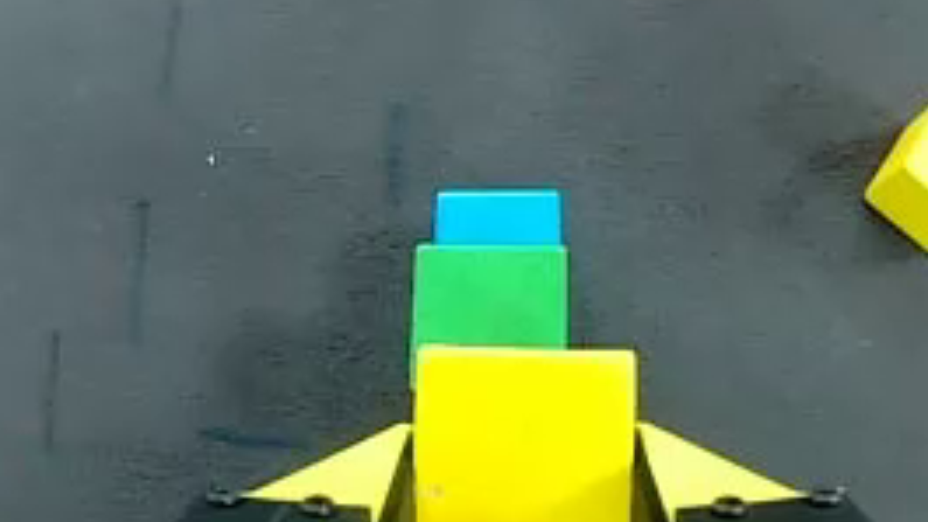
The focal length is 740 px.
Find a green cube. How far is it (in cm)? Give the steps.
Position in the image: (481, 296)
Edges: (414, 308), (565, 308)
Size in pixels = 565 - 414 = 151 px
Real size ~ 3.0 cm
Depth = focal length * real size / size in pixels = 740 * 3.0 / 151 = 14.7 cm
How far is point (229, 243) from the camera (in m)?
0.212
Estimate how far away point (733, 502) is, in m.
0.084
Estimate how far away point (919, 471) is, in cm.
17.8
